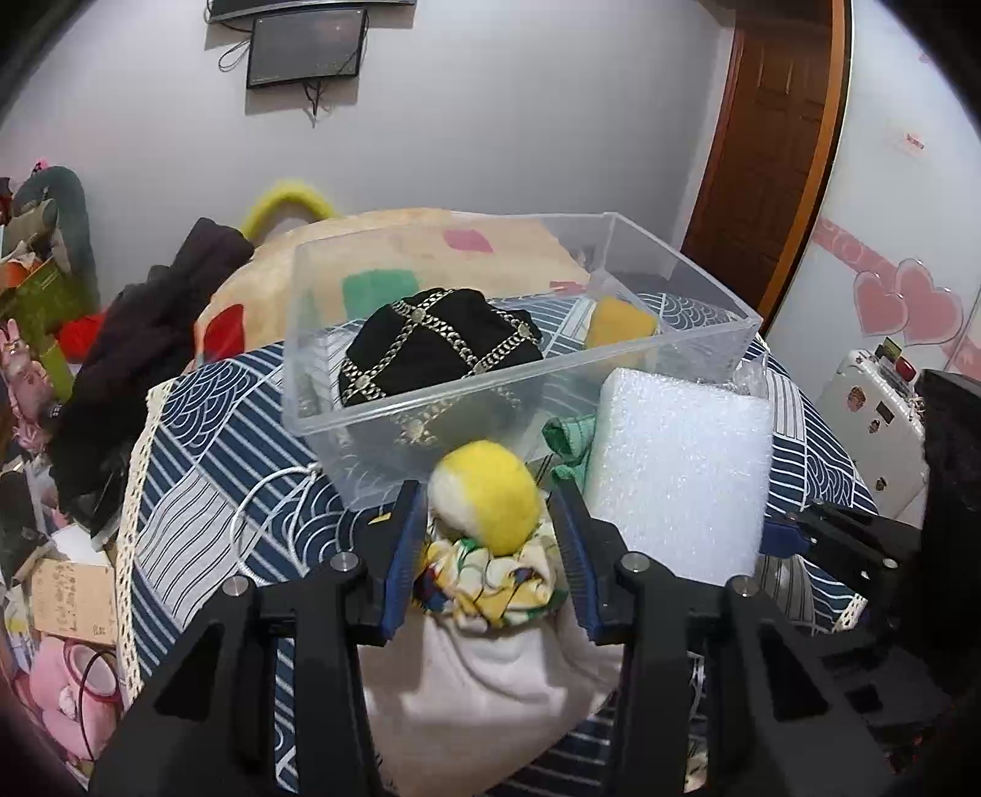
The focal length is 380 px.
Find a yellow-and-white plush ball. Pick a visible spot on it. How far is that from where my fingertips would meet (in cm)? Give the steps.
Where the fingertips would meet: at (490, 494), depth ~ 13.1 cm
Yellow-and-white plush ball: at (484, 497), depth ~ 12.9 cm
Forward = object depth - fingertip depth = 12.9 - 13.1 = -0.2 cm
Right of the fingertips ~ -0.2 cm
Down from the fingertips ~ 0.1 cm
Distance = sqrt(forward**2 + right**2 + down**2) = sqrt((-0.2)**2 + (-0.2)**2 + 0.1**2) = 0.3 cm
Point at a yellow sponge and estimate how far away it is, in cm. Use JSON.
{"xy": [620, 319], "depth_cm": 23.3}
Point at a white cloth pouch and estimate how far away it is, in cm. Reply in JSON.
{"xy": [490, 674], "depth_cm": 10.7}
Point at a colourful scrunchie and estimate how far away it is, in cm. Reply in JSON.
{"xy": [490, 582], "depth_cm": 11.4}
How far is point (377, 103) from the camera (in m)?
1.003
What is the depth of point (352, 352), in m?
0.203
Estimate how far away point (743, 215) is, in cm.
150.7
